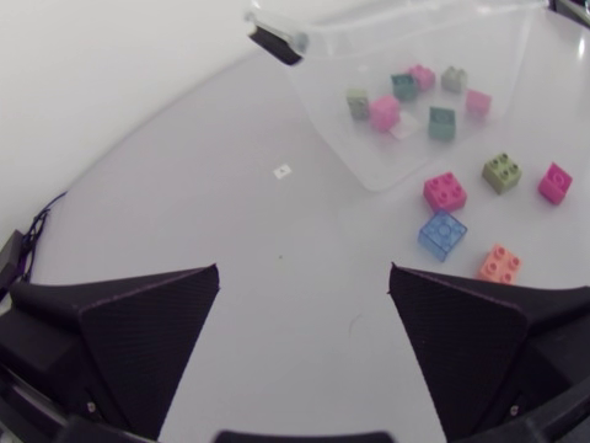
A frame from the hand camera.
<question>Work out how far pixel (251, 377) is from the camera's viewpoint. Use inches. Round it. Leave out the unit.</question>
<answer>8</answer>
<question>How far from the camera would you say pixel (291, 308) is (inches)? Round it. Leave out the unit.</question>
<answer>9</answer>
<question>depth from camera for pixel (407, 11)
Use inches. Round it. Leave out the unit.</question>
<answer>4</answer>
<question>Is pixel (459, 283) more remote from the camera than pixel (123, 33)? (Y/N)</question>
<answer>N</answer>
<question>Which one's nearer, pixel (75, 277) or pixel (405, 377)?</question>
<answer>pixel (405, 377)</answer>
